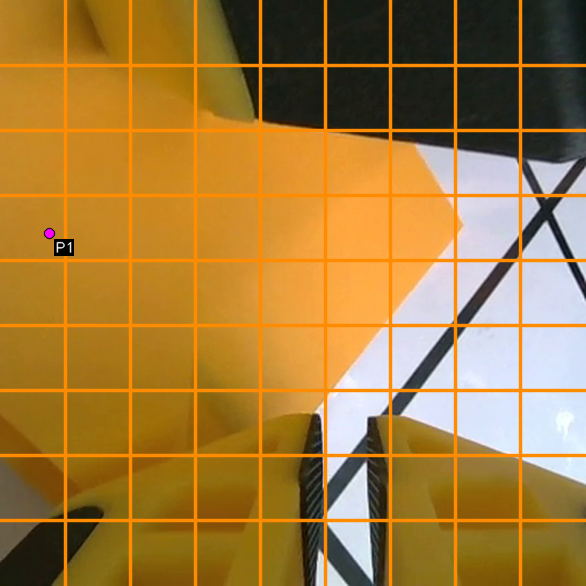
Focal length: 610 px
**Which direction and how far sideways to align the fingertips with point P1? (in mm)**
44 mm to the left

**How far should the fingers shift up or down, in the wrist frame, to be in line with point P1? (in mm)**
32 mm up

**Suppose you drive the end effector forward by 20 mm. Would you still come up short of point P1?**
no

